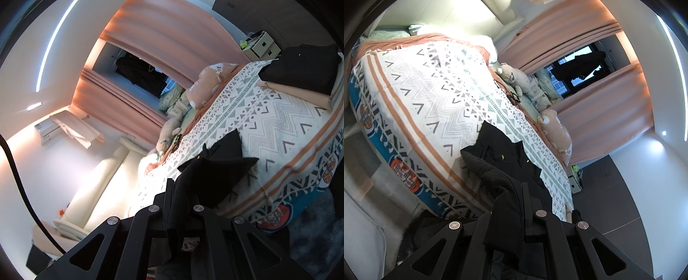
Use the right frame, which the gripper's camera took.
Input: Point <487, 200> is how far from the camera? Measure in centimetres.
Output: Maybe 37.8 centimetres.
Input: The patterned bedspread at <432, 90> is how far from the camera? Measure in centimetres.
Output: Maybe 40.6 centimetres.
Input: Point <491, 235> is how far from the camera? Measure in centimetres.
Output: Maybe 6.0 centimetres.
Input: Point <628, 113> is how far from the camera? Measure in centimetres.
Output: Maybe 167.3 centimetres.
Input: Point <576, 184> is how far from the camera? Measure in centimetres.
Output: Maybe 194.9 centimetres.
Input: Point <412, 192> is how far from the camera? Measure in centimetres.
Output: Maybe 35.8 centimetres.
